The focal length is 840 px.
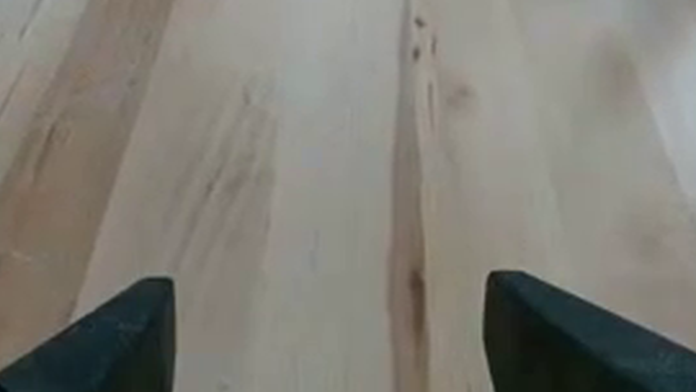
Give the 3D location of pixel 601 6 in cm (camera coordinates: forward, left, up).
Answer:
(37.0, -10.7, 8.2)

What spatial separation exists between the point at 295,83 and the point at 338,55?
0.088 feet

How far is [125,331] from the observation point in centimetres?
8.4

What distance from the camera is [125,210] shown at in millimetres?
220

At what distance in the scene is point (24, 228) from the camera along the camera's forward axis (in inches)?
8.15

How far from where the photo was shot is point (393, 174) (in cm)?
25.9

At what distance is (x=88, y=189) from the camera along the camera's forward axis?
8.74 inches

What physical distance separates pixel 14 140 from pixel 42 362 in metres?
0.168

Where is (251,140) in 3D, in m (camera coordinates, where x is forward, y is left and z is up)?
(0.253, 0.030, 0.017)

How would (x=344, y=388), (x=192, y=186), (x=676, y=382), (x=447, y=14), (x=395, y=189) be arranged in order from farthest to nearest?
(x=447, y=14) → (x=395, y=189) → (x=192, y=186) → (x=344, y=388) → (x=676, y=382)

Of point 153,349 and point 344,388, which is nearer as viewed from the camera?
point 153,349

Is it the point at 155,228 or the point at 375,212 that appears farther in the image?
the point at 375,212

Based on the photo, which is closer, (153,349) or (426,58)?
(153,349)

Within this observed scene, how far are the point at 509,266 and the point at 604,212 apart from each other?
47mm

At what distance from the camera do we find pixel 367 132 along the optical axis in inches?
10.63

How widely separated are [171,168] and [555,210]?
118mm

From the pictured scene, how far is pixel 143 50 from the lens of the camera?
0.270 meters

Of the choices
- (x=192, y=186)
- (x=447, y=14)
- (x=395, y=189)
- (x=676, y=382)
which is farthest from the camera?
(x=447, y=14)

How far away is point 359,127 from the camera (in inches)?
10.68

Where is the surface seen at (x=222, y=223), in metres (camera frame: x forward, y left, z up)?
(0.227, 0.035, -0.007)

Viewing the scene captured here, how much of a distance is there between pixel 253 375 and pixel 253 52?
128 mm

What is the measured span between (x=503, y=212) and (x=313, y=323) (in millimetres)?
78

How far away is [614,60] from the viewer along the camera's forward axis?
1.116 ft
